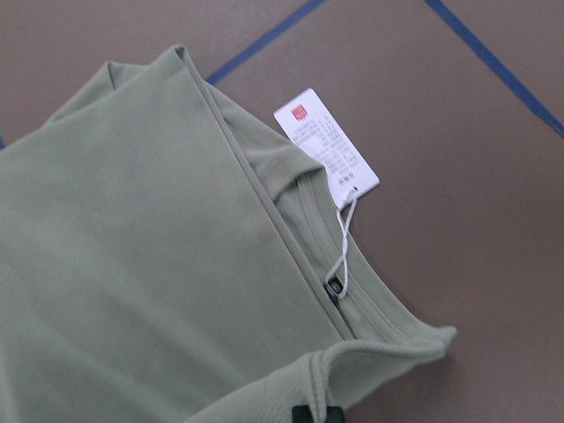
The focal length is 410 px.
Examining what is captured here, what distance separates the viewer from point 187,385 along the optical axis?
31.7 centimetres

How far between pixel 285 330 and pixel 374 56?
0.237m

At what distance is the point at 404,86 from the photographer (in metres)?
0.336

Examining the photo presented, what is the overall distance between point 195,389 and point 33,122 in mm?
287

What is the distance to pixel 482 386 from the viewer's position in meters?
0.287

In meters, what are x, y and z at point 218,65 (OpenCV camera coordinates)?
(-0.058, -0.128, 0.361)

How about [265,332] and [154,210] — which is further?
[154,210]

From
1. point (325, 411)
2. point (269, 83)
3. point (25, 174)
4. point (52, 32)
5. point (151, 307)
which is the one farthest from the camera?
point (52, 32)

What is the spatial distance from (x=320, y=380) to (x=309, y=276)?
15.6 cm

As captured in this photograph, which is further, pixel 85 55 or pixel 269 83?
pixel 85 55

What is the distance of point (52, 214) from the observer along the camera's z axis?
1.194 feet

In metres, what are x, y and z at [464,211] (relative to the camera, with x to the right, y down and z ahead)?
(0.139, 0.001, 0.311)

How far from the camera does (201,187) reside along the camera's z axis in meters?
0.343

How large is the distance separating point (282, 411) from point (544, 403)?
0.726 ft

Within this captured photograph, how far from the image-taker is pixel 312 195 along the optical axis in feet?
1.085

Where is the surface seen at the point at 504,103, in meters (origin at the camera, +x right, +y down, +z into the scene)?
(0.175, -0.084, 0.321)

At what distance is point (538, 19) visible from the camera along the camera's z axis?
32.8cm

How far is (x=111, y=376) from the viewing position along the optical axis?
0.323 meters

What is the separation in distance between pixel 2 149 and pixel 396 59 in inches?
14.61

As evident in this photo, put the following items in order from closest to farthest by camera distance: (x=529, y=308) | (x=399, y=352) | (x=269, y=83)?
(x=399, y=352), (x=529, y=308), (x=269, y=83)

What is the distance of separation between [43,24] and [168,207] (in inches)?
9.44

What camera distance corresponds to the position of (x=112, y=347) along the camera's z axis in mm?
327

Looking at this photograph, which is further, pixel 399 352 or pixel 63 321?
pixel 63 321
